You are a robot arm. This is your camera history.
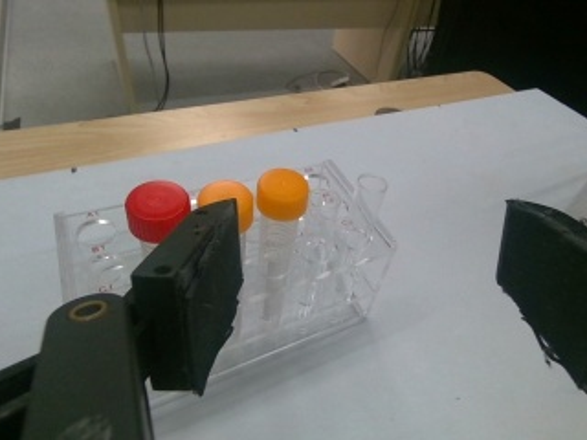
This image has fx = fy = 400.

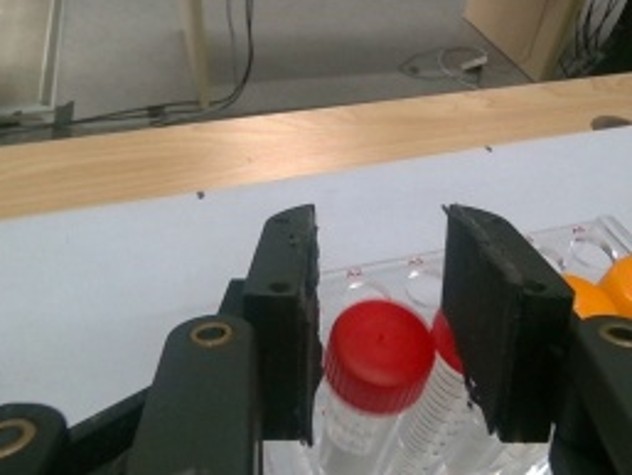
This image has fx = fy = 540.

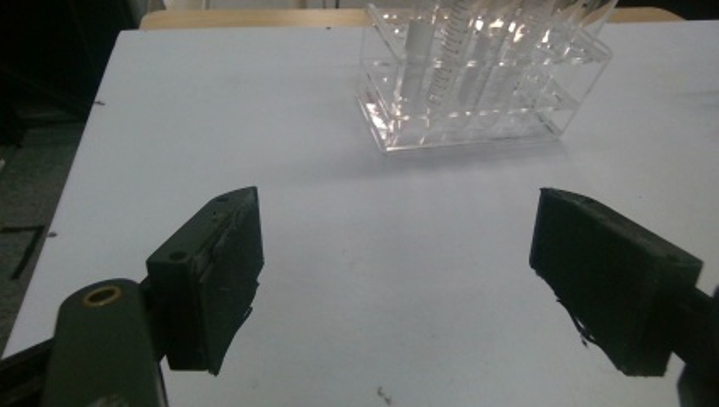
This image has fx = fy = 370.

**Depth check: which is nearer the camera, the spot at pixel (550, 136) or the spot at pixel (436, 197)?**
the spot at pixel (436, 197)

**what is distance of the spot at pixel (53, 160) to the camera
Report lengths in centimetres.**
about 107.9 centimetres

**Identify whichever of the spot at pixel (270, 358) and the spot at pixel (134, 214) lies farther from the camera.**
the spot at pixel (134, 214)

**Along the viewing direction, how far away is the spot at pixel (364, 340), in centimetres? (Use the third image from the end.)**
about 24.9 centimetres

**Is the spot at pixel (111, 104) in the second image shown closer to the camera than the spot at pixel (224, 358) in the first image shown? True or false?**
false

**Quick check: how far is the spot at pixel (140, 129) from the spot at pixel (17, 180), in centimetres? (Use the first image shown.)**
about 12.8 centimetres

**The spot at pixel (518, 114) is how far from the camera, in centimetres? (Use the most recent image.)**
about 27.5 centimetres

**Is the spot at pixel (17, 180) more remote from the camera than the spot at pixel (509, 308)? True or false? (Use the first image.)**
true

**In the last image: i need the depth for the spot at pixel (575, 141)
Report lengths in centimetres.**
about 30.2 centimetres

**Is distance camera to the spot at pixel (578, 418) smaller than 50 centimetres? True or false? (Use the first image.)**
true

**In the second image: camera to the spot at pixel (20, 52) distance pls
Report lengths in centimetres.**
about 177.4 centimetres

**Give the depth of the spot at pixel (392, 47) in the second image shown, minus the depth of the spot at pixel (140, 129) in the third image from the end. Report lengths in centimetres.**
158.0 centimetres

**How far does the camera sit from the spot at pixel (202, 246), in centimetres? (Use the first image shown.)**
about 8.0 centimetres

